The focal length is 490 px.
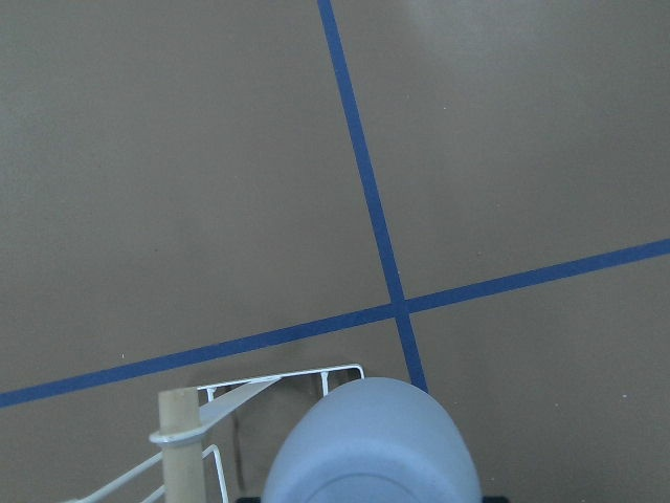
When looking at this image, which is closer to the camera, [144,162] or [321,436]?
[321,436]

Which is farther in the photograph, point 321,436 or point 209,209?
point 209,209

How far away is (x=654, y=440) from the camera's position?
0.314 metres

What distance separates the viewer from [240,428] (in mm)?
337

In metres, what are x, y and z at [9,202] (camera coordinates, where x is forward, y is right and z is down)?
(0.377, -0.253, -0.039)

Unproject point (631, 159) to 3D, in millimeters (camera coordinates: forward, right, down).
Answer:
(339, 208, -66)

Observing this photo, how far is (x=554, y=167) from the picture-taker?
0.343 meters

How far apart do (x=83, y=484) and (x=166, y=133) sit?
0.262m

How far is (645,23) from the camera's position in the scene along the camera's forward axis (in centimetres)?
35.1

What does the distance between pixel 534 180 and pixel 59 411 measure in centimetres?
37.9

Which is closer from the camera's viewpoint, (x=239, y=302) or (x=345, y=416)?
(x=345, y=416)

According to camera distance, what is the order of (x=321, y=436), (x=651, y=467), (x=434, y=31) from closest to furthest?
(x=321, y=436) < (x=651, y=467) < (x=434, y=31)

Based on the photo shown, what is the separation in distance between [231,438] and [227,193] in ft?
0.575

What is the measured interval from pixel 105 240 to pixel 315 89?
195 mm

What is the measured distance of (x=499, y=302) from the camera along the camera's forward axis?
33.5cm

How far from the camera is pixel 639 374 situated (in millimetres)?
320

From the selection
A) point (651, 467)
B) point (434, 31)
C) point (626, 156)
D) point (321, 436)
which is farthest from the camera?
point (434, 31)

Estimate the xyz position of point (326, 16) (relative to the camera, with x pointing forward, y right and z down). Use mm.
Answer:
(374, -7, -182)

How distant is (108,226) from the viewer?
1.204ft

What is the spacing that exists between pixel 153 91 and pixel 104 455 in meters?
0.272

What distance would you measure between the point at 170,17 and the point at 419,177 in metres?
0.236

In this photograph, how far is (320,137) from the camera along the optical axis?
362 millimetres

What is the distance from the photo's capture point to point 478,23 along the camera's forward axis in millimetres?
362
